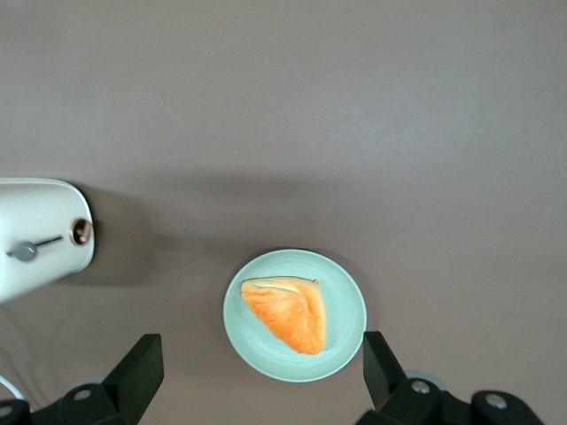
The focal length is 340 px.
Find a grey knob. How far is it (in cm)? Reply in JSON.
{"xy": [23, 251], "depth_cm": 36.4}
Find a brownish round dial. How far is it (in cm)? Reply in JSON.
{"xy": [81, 232], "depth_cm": 46.6}
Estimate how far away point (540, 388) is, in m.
0.478
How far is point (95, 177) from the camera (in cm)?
49.7
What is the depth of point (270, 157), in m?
0.464
